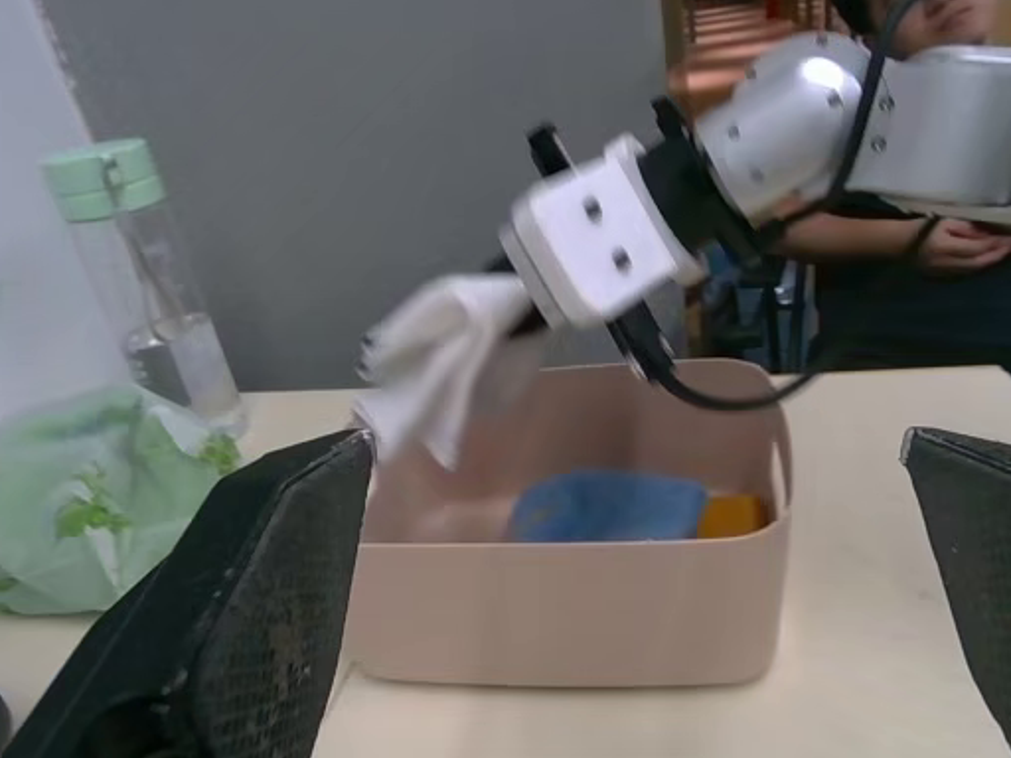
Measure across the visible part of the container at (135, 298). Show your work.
True size: about 7.2 cm
Endpoints: (106, 311), (190, 277)
Size in pixels = sqrt((190 - 106)^2 + (311 - 277)^2) = 91 px
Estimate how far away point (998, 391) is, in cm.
54.7
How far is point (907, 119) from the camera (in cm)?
27.1
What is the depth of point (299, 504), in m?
0.07
